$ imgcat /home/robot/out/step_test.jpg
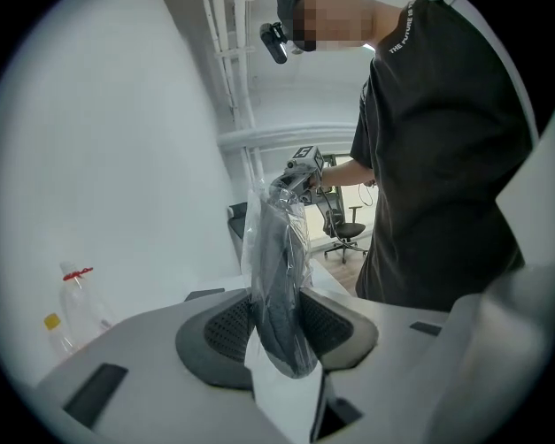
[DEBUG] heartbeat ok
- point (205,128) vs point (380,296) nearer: Point (380,296).
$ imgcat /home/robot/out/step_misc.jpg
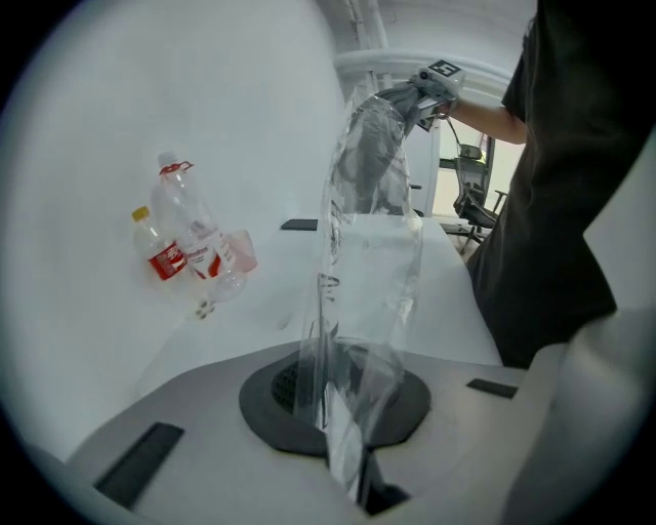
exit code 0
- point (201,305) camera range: 0.3 m.
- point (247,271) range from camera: 0.4 m.
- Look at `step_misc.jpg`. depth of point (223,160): 0.3 m.
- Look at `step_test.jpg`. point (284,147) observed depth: 2.1 m.
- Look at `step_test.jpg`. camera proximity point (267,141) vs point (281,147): Point (267,141).
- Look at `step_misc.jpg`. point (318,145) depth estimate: 0.8 m.
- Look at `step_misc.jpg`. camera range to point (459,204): 1.5 m.
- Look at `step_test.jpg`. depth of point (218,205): 1.2 m.
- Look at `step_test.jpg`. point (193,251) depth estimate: 0.6 m.
